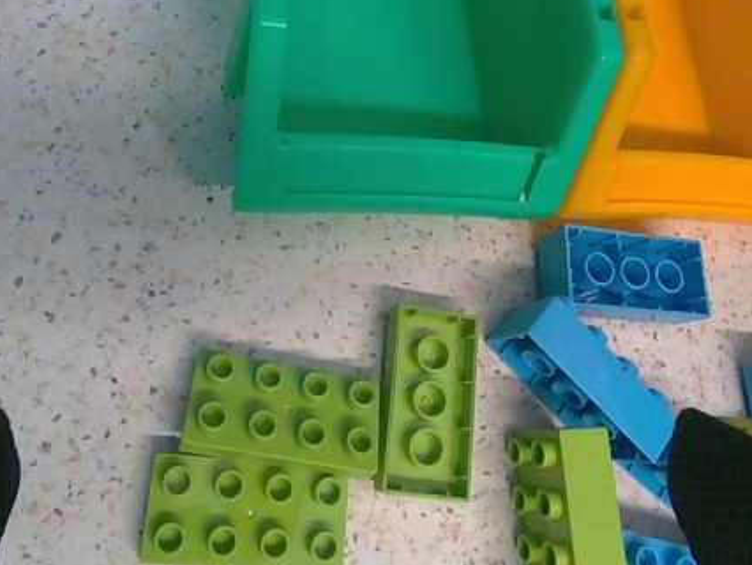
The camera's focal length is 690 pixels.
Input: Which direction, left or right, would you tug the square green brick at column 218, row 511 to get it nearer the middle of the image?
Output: right
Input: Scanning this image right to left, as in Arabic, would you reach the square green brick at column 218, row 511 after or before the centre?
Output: after
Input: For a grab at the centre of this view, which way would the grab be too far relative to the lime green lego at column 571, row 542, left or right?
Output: left
